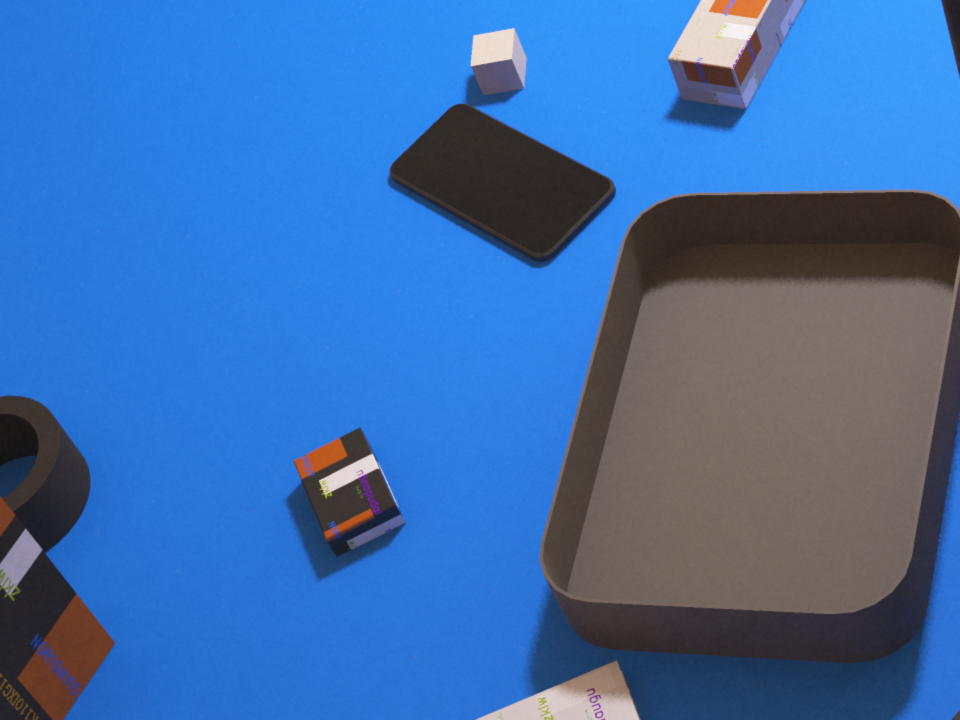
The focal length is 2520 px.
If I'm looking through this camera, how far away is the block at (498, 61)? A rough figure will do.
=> About 6 ft.
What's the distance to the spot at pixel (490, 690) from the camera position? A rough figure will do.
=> It's roughly 5 ft from the lens.
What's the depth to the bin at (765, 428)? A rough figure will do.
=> Approximately 5 ft.
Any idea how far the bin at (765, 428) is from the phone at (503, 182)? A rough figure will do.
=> Roughly 1 ft in a straight line.
